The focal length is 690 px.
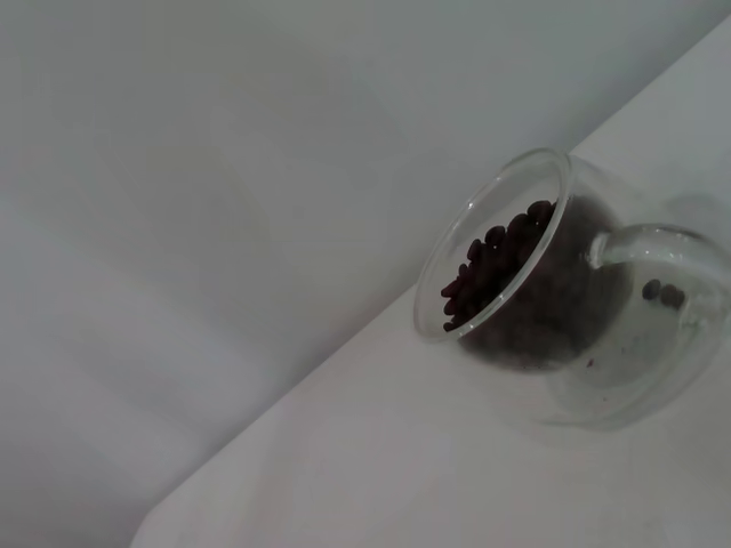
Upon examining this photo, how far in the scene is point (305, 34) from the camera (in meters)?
0.453

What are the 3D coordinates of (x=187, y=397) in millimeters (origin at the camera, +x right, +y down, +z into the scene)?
(-195, 129, 732)

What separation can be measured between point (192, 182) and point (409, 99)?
18.0 centimetres

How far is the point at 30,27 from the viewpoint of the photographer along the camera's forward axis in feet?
1.477

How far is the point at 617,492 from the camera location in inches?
11.66

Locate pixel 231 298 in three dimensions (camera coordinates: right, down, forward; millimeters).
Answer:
(-129, 21, 630)

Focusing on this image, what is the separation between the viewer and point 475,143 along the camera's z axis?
1.681 feet

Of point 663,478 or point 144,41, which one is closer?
point 663,478

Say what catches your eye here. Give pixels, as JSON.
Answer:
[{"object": "beans", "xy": [497, 275]}]

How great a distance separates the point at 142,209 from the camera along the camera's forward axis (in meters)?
0.555

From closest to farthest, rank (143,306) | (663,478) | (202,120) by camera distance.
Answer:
1. (663,478)
2. (202,120)
3. (143,306)

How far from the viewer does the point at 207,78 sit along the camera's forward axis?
47.5cm

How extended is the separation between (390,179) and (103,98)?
0.699 ft

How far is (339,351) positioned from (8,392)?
1.124ft

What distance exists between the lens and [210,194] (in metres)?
0.545

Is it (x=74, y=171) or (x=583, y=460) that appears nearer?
(x=583, y=460)

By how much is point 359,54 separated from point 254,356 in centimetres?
34.0

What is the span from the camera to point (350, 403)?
1.914 ft
